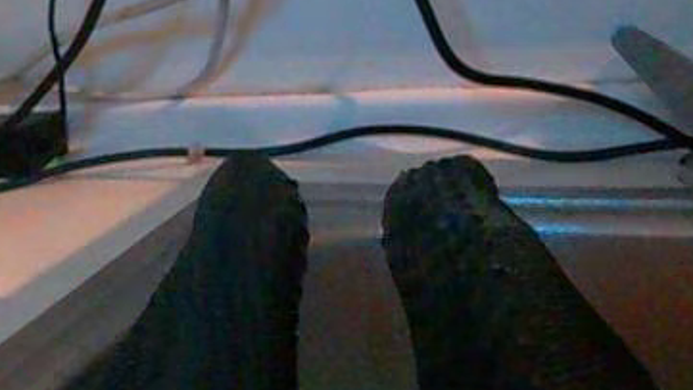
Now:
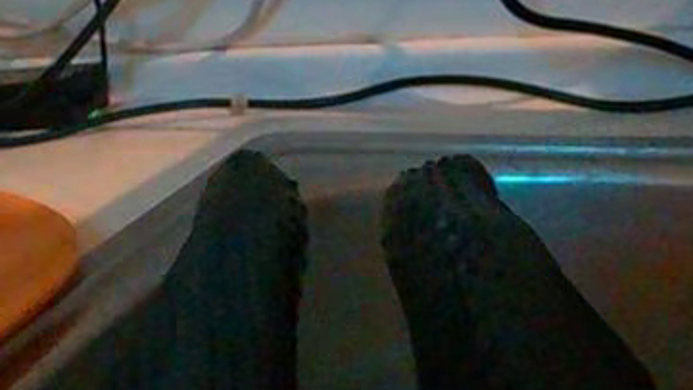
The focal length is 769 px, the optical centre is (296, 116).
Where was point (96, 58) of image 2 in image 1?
[56, 107]
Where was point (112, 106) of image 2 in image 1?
[71, 155]
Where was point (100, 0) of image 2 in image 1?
[60, 51]
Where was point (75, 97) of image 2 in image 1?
[35, 145]
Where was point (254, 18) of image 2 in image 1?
[211, 69]
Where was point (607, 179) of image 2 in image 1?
[545, 229]
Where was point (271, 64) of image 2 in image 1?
[228, 114]
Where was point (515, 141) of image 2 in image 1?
hidden
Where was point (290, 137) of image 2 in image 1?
hidden
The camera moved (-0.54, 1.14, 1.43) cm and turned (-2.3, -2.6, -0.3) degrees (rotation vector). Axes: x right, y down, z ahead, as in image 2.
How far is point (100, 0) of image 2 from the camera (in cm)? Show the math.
Same point in image 1: (60, 51)
Lens distortion: small
Corrected for the turn = (60, 51) rotated by (2.3, 2.6, 0.3) degrees = (97, 20)
Parallax in y = 20 - 0 = 20 px
Pixels from centre = 20 - 116 = -96 px
Depth = (focal length * move down - pixels from centre * move ahead) / parallax = (769 * 1.14 - (-96) * 1.43) / 20 = (876.66 - (-137.28)) / 20 = 1013.94 / 20 = 50.7 cm
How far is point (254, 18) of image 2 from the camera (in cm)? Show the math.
Same point in image 1: (211, 69)
Lens distortion: small
Corrected for the turn = (211, 69) rotated by (2.3, 2.6, 0.3) degrees = (246, 38)
Parallax in y = 38 - 18 = 20 px
Pixels from centre = 38 - 116 = -78 px
Depth = (focal length * move down - pixels from centre * move ahead) / parallax = (769 * 1.14 - (-78) * 1.43) / 20 = (876.66 - (-111.54)) / 20 = 988.2 / 20 = 49.4 cm
